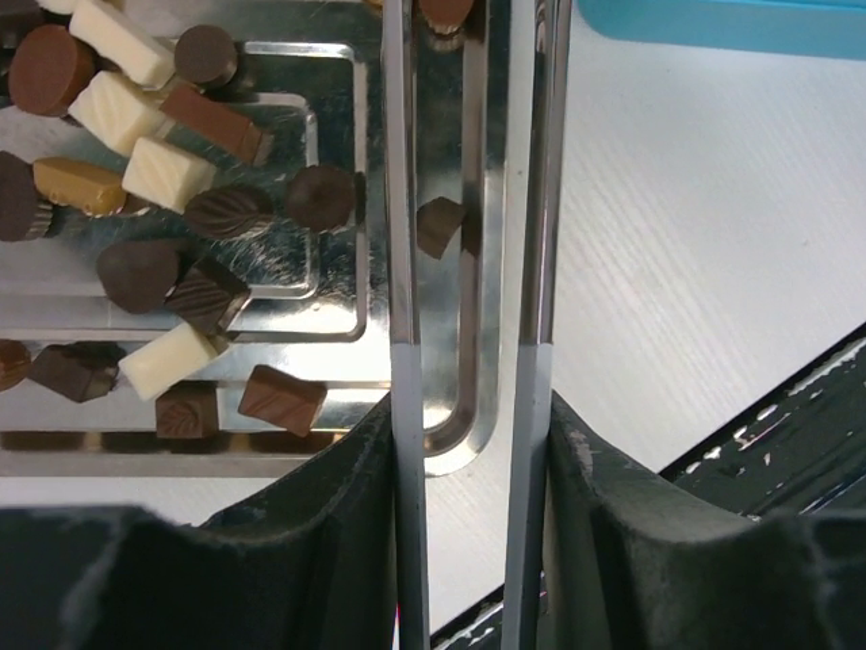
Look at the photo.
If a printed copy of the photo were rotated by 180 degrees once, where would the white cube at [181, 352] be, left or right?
right
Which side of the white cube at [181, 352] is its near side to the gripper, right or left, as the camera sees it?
right
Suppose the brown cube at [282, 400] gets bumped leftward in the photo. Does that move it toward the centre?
no
